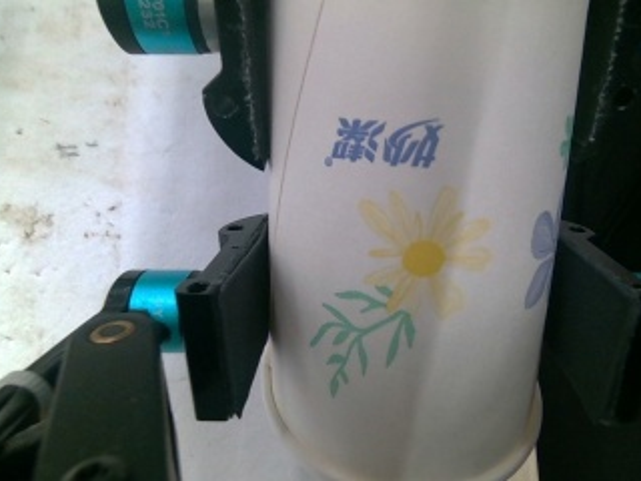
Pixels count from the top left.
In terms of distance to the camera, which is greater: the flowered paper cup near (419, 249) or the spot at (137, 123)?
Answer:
spot at (137, 123)
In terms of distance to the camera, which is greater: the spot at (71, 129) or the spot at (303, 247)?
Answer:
spot at (71, 129)
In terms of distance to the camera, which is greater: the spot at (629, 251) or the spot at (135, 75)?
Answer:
spot at (629, 251)
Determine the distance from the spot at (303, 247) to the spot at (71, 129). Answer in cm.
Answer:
15.7
